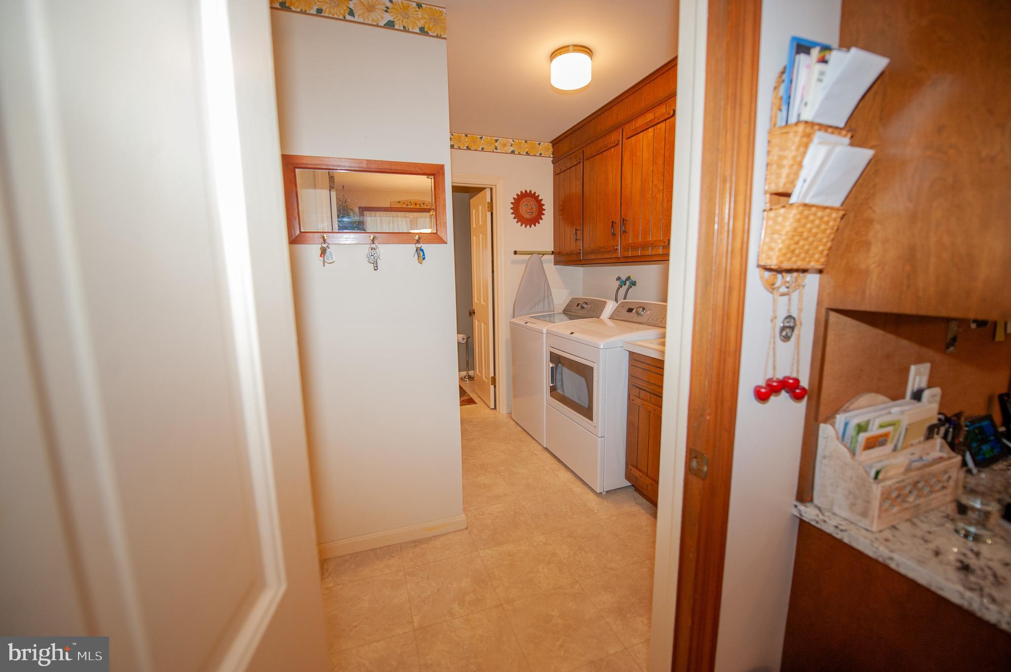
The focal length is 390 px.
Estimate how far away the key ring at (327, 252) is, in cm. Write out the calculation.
Edge pixels: (321, 235), (332, 263)
Real span ≈ 12.6 cm
Apparent span = √((332 - 321)² + (263 - 235)²) = 30 px
Distance = focal length × real span / apparent span = 390 × 12.6 / 30 = 163.8 cm
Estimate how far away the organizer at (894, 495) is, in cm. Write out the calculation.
Edge pixels: (814, 477), (958, 477)
Real span ≈ 32.1 cm
Apparent span = 958 - 814 = 144 px
Distance = focal length × real span / apparent span = 390 × 32.1 / 144 = 86.9 cm
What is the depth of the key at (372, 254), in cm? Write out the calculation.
Edge pixels: (373, 234), (373, 270)
Real span ≈ 15.2 cm
Apparent span = 270 - 234 = 36 px
Distance = focal length × real span / apparent span = 390 × 15.2 / 36 = 164.7 cm
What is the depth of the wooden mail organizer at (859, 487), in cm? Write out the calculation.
Edge pixels: (814, 477), (959, 477)
Real span ≈ 32.2 cm
Apparent span = 959 - 814 = 145 px
Distance = focal length × real span / apparent span = 390 × 32.2 / 145 = 86.6 cm
